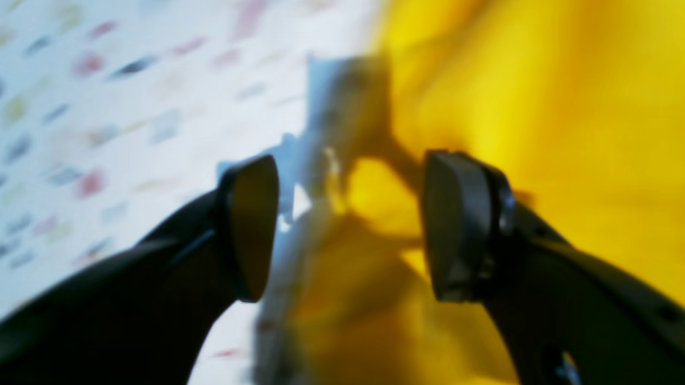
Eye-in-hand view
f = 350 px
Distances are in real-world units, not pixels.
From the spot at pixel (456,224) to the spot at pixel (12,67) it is 23.8 centimetres.
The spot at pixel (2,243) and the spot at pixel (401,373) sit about 22.2 centimetres from each other.
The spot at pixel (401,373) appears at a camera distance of 15.0 centimetres.
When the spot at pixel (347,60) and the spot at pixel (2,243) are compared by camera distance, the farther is the spot at pixel (2,243).
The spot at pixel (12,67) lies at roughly 18.8 centimetres from the camera.
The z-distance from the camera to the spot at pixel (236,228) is 8.6 centimetres.
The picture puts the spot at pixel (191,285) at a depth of 7.6 centimetres.
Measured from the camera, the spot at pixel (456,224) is 8.3 centimetres away.
